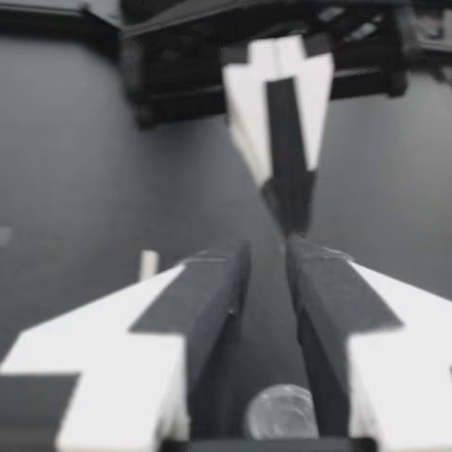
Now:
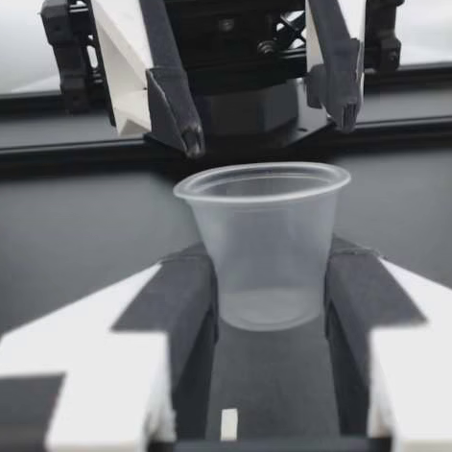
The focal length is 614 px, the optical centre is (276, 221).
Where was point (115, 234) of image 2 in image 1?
[51, 98]
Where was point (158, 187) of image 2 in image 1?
[91, 63]
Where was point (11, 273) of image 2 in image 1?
out of view
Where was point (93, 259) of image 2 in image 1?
[31, 118]
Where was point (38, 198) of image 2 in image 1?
out of view
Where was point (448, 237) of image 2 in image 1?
[338, 140]
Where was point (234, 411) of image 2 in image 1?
[154, 252]
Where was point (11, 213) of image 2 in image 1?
out of view
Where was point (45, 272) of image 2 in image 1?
out of view
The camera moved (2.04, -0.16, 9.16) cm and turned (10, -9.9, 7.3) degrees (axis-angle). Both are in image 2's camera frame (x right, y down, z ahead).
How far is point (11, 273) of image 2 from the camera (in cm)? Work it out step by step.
Same point in image 1: out of view, so can't triangulate
Depth by eye: about 46.8 cm
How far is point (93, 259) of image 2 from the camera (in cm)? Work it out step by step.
Same point in image 1: (31, 118)
Lens distortion: small
Corrected for the turn = (31, 118) rotated by (-10, 9.9, -7.3) degrees = (145, 252)
Shift in x = 145 - 93 = 52 px
Pixels from centre = 145 - 276 = -131 px
Depth = (focal length * move right - pixels from centre * move ahead) / shift = (614 * 2.04 - (-131) * 9.16) / 52 = (1252.56 - (-1199.96)) / 52 = 2452.52 / 52 = 47.2 cm
